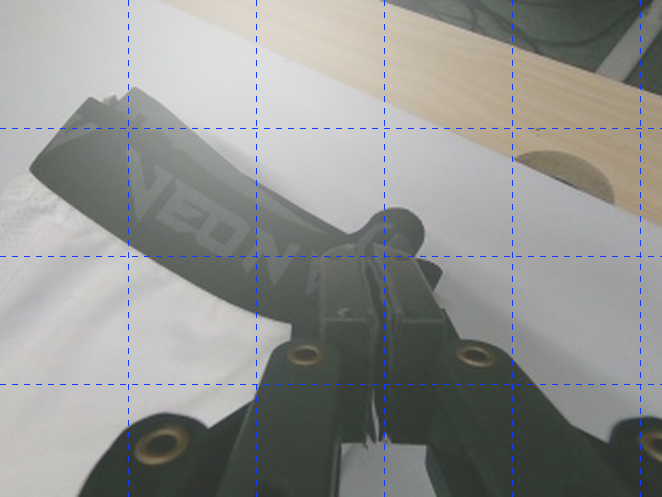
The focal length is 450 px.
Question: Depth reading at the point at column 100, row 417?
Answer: 14.9 cm

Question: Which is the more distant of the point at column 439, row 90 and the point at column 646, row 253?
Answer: The point at column 439, row 90

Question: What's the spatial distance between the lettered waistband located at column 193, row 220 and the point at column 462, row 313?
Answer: 9.9 cm

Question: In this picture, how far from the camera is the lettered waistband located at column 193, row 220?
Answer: 15.3 cm

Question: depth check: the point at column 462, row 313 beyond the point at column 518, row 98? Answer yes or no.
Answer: No

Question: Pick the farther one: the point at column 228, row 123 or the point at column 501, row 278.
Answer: The point at column 228, row 123

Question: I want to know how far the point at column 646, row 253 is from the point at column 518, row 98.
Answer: 11.4 cm

